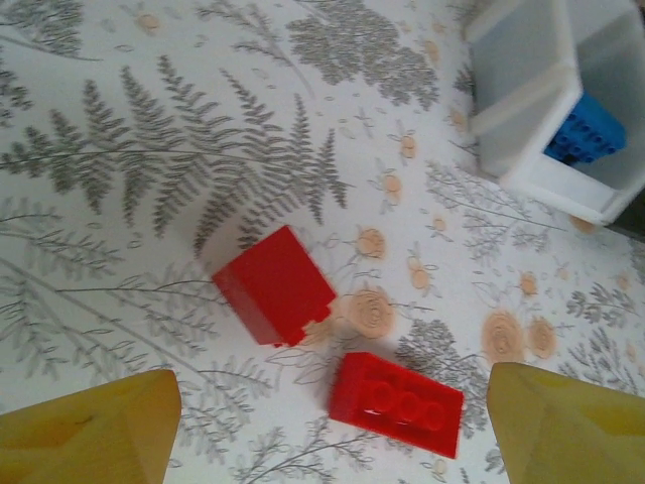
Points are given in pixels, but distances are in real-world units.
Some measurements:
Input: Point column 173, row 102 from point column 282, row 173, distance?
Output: 6.3 centimeters
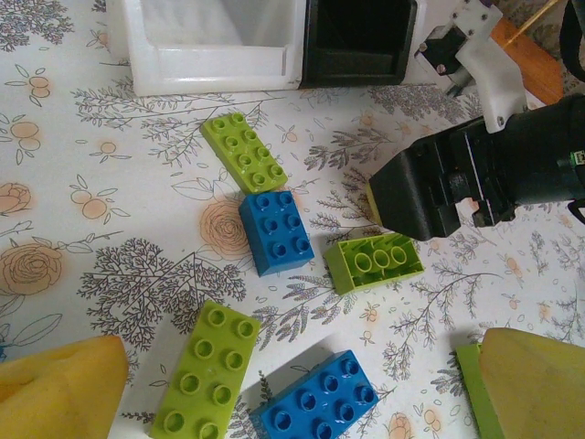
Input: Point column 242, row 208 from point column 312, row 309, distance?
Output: 7.8 centimeters
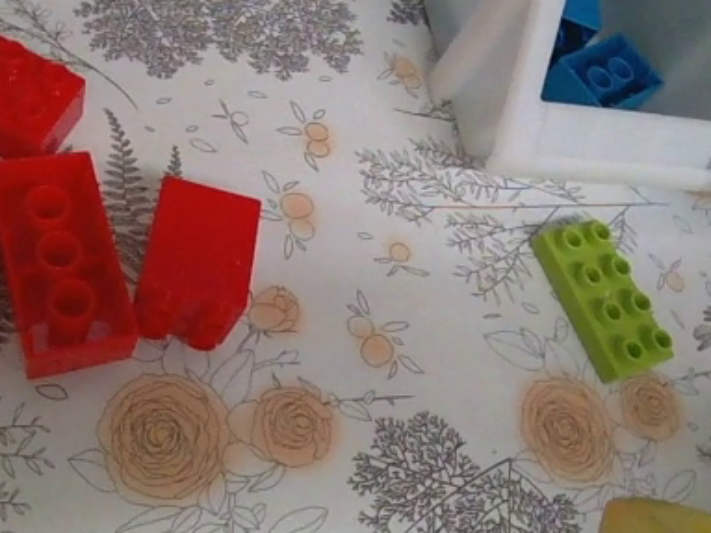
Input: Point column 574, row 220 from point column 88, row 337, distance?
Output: 21.4 centimeters
